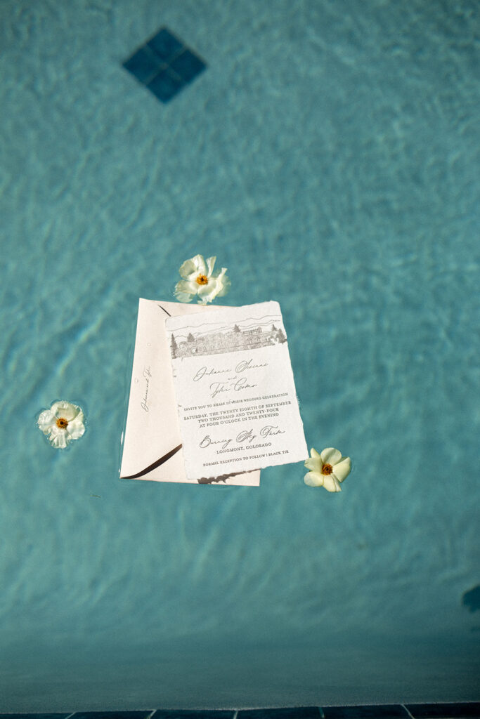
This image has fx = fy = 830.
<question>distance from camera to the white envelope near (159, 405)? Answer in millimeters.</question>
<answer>Somewhere near 850 millimeters.</answer>
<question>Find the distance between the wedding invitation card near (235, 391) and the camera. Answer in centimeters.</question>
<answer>Roughly 85.0 centimeters.</answer>
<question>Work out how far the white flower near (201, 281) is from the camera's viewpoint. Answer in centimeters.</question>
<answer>Roughly 88.4 centimeters.</answer>
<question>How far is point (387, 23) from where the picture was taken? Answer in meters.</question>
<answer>0.942 meters from the camera.</answer>
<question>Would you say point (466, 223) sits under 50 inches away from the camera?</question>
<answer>Yes.</answer>
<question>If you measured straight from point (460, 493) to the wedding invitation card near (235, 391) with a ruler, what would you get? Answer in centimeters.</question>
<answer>Roughly 26.0 centimeters in a straight line.</answer>
